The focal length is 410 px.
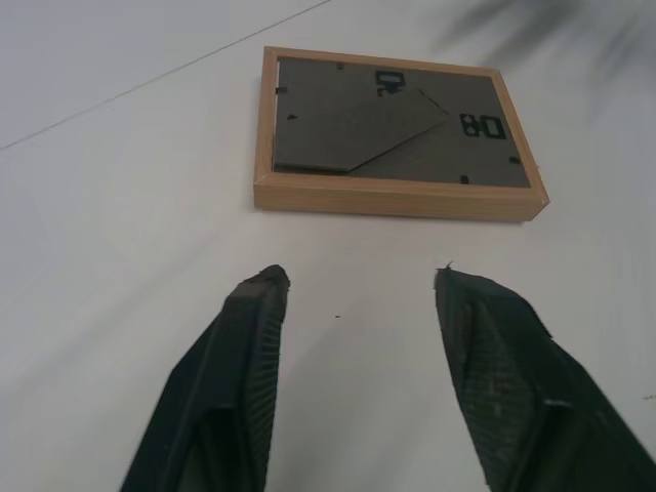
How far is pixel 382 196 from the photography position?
213mm

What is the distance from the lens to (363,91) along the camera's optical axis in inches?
9.57

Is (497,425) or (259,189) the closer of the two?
(497,425)

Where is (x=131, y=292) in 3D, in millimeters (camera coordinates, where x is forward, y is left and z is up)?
(193, 94, -22)

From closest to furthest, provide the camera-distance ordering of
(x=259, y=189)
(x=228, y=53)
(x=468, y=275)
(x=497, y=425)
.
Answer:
(x=497, y=425) < (x=468, y=275) < (x=259, y=189) < (x=228, y=53)

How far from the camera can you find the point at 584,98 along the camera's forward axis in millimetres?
321

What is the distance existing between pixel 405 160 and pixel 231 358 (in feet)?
0.584

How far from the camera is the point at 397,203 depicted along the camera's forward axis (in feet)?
0.718

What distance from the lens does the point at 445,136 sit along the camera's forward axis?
0.234 meters

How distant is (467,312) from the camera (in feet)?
0.261

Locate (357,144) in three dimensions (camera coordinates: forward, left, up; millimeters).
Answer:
(219, -15, 56)

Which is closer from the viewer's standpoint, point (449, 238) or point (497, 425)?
point (497, 425)

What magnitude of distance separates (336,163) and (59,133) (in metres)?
0.166

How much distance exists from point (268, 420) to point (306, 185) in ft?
0.479

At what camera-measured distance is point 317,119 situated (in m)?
0.225

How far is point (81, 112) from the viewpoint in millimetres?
246

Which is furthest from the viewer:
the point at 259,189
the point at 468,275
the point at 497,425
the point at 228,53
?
the point at 228,53

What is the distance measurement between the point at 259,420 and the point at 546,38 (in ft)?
1.351

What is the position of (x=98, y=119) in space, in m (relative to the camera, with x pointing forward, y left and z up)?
(0.245, 0.140, 0.078)

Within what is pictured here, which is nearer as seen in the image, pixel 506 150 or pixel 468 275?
pixel 468 275

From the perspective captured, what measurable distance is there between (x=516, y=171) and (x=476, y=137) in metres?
0.030

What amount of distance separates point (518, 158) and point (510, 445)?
0.206 m

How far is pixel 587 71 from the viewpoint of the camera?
34.2 centimetres
